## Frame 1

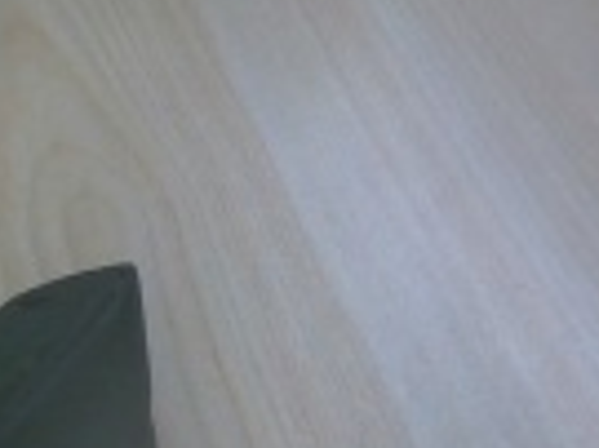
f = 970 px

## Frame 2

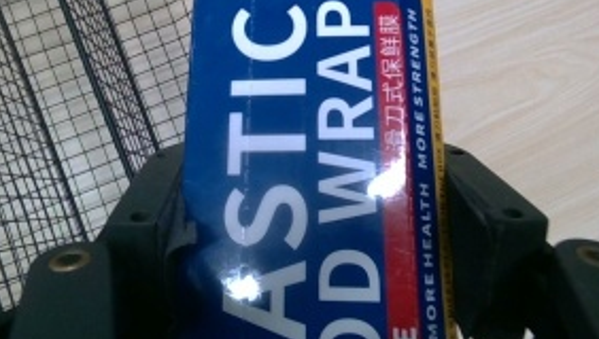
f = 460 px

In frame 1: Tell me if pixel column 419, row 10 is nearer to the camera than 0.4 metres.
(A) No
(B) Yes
B
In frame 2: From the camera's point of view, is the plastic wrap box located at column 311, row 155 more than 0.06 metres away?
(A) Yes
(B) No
A
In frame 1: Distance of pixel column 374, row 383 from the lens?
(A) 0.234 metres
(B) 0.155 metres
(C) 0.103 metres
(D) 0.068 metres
B
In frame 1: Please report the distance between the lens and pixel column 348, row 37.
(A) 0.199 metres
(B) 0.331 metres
A
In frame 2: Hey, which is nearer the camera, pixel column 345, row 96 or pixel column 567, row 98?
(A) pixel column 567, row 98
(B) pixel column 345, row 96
B
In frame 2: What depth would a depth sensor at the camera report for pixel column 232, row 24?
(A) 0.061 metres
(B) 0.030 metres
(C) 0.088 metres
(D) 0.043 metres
C
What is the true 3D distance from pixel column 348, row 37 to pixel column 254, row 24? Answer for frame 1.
0.020 metres.
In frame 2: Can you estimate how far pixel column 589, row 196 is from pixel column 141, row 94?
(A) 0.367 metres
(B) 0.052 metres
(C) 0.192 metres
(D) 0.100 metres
A
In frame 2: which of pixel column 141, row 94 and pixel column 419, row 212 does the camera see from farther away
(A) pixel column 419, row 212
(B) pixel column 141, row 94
B
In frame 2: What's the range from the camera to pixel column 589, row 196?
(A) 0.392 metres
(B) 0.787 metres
A
